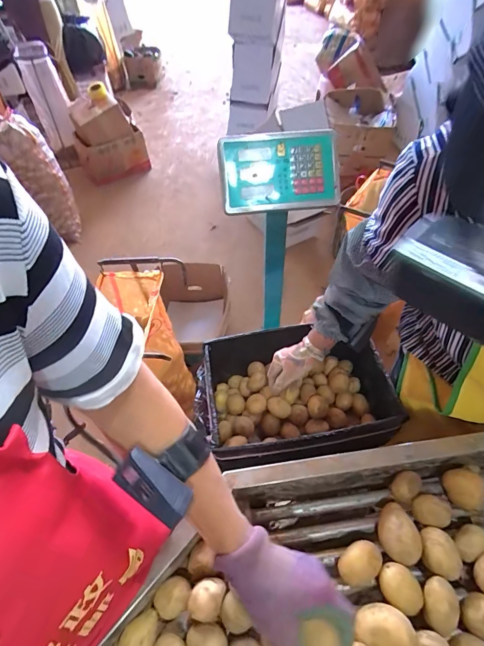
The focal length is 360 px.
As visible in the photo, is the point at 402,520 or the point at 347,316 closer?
the point at 402,520

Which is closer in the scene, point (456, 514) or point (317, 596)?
point (317, 596)

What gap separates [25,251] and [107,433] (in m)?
0.214

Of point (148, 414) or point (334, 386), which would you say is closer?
point (148, 414)

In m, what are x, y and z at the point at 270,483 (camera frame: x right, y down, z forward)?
(0.039, 0.218, 0.480)

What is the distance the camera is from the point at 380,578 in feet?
1.390

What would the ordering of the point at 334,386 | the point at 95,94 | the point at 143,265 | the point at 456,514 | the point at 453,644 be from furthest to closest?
the point at 95,94 > the point at 143,265 > the point at 334,386 > the point at 456,514 > the point at 453,644

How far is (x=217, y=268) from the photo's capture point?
1.588m

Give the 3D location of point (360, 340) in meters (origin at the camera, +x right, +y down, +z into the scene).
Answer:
(0.225, 0.034, 0.675)

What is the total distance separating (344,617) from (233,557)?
0.118 m

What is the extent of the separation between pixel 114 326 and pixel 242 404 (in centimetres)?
59.1

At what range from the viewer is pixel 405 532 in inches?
17.12

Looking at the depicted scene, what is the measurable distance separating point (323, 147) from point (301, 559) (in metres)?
0.701

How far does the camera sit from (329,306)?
63.4 cm

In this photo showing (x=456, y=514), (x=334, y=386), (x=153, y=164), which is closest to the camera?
(x=456, y=514)

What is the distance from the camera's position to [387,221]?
0.448 meters

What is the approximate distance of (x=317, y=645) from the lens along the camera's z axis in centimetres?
32.1

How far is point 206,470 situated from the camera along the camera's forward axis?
34.5cm

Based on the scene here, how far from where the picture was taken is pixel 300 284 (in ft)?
7.275

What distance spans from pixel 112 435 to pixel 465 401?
48.5 centimetres

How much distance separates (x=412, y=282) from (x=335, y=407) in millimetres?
718

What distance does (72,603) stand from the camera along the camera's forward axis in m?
0.267

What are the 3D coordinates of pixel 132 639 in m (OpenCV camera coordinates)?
(-0.123, 0.353, 0.392)
